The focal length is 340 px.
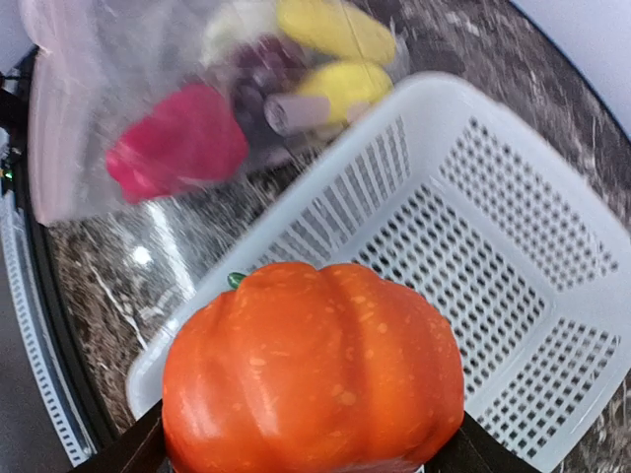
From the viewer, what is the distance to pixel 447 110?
0.22m

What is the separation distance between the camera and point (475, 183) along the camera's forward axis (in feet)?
0.86

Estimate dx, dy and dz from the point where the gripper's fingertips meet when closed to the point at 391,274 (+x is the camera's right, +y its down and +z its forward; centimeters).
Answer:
(7.5, -1.9, 19.8)

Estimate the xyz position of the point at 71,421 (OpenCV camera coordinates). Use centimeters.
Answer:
(-31.0, 24.3, 32.5)

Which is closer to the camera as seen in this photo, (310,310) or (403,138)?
(310,310)

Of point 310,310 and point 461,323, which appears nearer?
point 310,310

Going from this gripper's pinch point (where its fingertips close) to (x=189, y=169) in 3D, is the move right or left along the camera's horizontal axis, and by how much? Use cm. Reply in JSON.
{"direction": "left", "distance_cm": 7.1}

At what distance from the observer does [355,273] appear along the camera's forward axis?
3.03 inches

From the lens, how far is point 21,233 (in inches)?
15.37

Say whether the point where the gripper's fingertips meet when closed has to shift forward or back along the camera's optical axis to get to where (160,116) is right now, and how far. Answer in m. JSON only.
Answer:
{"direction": "forward", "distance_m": 0.086}

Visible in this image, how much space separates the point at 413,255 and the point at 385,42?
202mm

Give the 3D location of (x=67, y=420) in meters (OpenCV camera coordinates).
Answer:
(-0.319, 0.244, 0.326)

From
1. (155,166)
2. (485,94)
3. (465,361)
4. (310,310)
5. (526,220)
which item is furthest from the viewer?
(485,94)

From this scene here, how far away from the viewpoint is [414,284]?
286mm

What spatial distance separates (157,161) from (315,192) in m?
0.10

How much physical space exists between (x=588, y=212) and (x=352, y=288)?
22.2 cm

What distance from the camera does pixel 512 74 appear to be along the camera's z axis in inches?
12.06

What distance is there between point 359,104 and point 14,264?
1.746 feet

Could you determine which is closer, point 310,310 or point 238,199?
point 310,310

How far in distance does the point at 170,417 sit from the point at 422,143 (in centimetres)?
26.1

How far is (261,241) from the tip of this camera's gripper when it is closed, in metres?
0.13

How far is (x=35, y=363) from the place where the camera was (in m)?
0.35

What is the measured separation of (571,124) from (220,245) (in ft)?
1.35

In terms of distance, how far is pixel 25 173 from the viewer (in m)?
0.41

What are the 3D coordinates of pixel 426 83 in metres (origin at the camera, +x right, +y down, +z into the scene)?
(0.086, -0.110, 0.214)

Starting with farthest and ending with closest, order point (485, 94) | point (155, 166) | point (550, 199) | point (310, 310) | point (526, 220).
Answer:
point (485, 94) → point (526, 220) → point (550, 199) → point (155, 166) → point (310, 310)

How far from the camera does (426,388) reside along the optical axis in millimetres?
61
